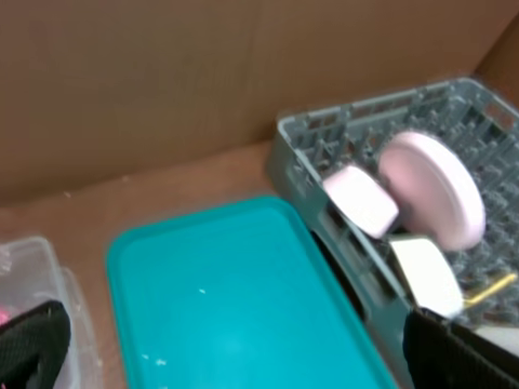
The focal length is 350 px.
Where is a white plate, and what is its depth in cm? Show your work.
Position in the image: (433, 187)
Endpoints: (405, 132), (460, 248)
Apparent size = √((460 - 405)² + (248 - 132)²) = 128 px
True size ≈ 17.2 cm
Depth = focal length · true size / apparent size = 350 · 17.2 / 128 = 47.0 cm
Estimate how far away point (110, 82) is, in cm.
46.1
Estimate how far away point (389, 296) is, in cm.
44.1
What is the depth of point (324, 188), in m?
0.503
